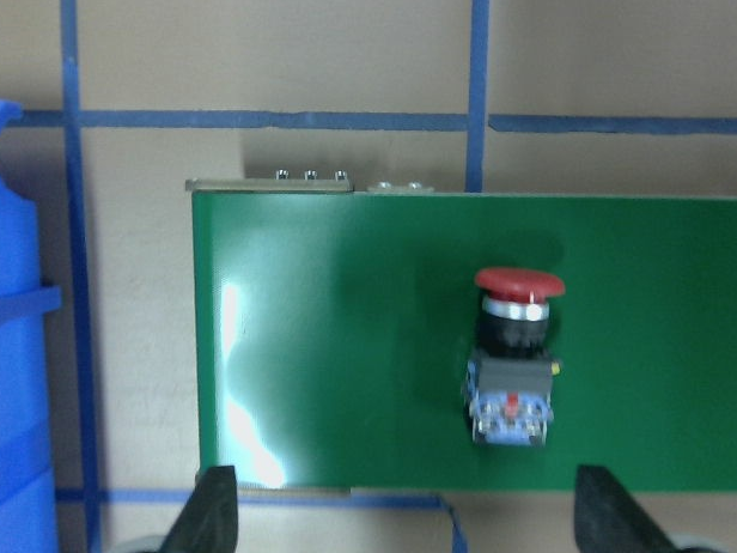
1. From where the camera is, is the spot at (601, 418) the more distant one compared to the spot at (248, 147)?
no
2. What's the z-distance of the spot at (135, 503) from the camera (cm)? Digits only.
38.6
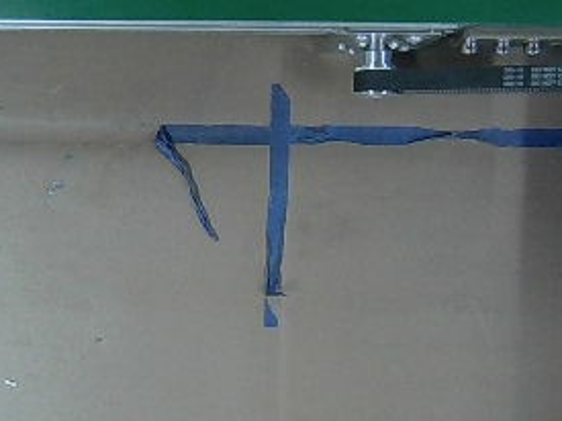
3. From where the camera is, is the spot at (152, 119) the more distant one compared to the spot at (264, 9)?
yes
4. What's the z-distance of the spot at (105, 129) from the camera (cm)? Digits only.
49.1
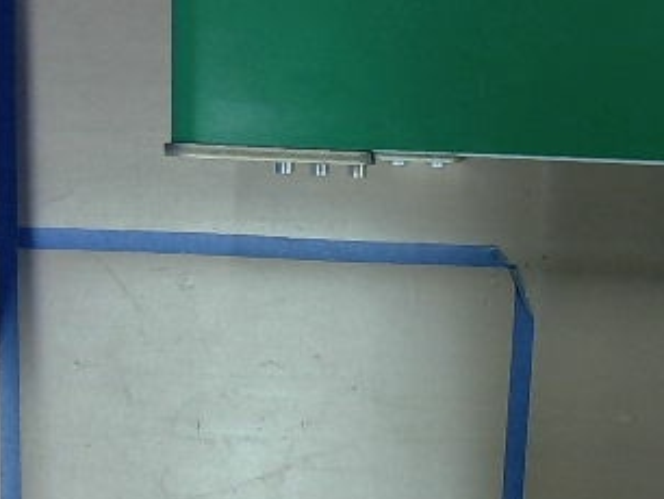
5. From where the camera is, is the spot at (469, 94) the more distant one compared to the spot at (196, 354)?
no
6. What's the z-distance of the spot at (402, 376) from the camera (cm)? Digits only.
47.0
